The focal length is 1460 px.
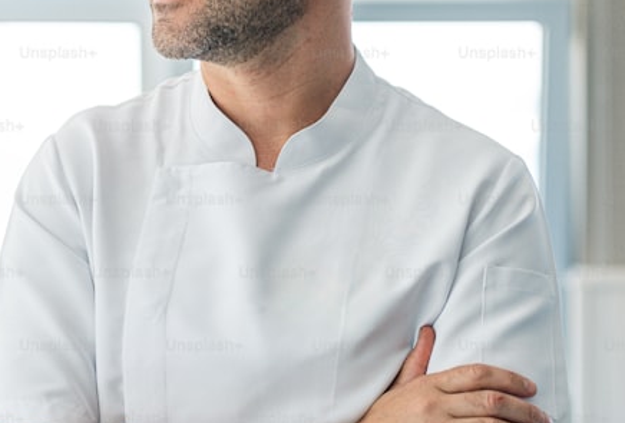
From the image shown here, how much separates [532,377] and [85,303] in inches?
15.5

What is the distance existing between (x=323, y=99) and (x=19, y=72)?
7.38ft

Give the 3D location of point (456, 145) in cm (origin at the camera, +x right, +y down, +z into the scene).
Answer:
(13, -6, 131)

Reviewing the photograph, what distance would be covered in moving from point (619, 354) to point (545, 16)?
2.72 ft

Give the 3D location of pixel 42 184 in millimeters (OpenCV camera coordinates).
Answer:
(-241, -24, 1296)

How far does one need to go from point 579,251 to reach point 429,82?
55 centimetres

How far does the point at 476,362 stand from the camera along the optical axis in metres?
1.25

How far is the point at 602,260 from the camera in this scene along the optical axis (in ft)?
11.6

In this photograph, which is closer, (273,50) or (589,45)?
(273,50)

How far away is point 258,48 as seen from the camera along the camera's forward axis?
1.27 meters

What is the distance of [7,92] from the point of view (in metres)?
3.46

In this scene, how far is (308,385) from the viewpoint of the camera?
1.25m

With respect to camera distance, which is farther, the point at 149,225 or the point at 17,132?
the point at 17,132

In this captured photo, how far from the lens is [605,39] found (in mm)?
3500

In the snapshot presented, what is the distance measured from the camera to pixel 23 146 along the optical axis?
347 centimetres

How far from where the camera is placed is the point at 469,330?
1.25 meters

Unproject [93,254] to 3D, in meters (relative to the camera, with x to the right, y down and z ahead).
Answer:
(-0.19, 0.04, 1.28)

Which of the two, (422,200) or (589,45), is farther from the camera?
(589,45)

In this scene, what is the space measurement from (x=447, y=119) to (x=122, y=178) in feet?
0.99

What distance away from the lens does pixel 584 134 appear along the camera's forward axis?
3508mm

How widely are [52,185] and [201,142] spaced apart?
0.14m
